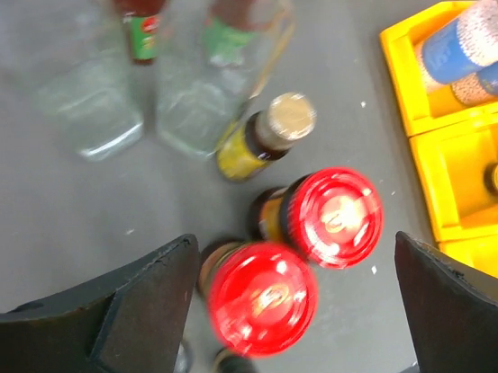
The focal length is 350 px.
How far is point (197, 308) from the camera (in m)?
0.319
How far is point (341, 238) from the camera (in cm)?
22.5
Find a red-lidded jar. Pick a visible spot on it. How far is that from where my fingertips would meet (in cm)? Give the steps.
Where the fingertips would meet: pixel (295, 241), depth ≈ 14.9 cm
Red-lidded jar: pixel (329, 214), depth ≈ 22.3 cm
Forward = object depth − fingertip depth = 22.3 − 14.9 = 7.4 cm
Right of the fingertips ≈ 2.2 cm
Down from the fingertips ≈ -0.8 cm
Distance = √(forward² + right² + down²) = √(7.4² + 2.2² + (-0.8)²) = 7.8 cm
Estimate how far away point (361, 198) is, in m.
0.232
